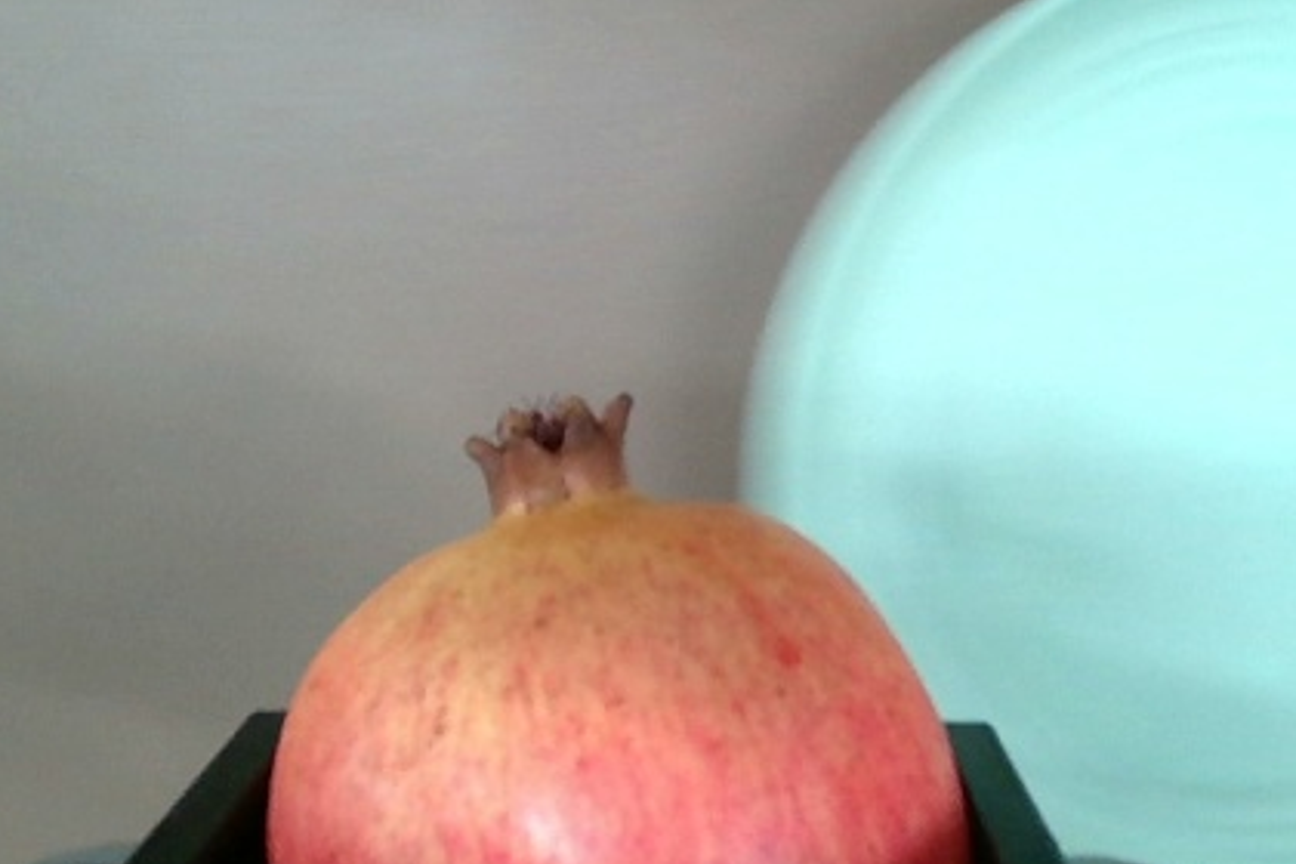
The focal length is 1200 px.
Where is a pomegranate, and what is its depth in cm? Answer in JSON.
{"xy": [618, 794], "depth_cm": 11.2}
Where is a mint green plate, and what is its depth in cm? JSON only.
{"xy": [1220, 378], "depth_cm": 26.3}
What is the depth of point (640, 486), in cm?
27.0
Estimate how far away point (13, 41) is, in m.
0.269
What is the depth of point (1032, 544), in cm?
26.5
